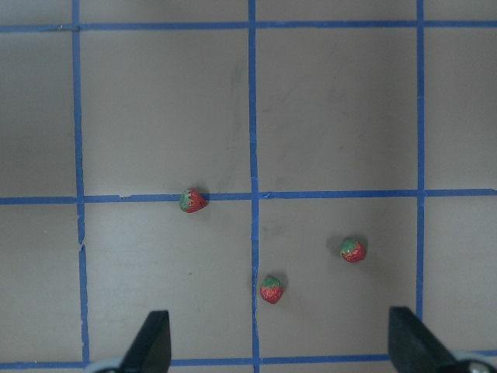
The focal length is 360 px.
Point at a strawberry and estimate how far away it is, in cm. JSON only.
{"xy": [192, 202], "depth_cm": 48.2}
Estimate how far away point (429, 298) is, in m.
0.522
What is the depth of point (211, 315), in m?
0.516
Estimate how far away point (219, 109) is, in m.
0.499
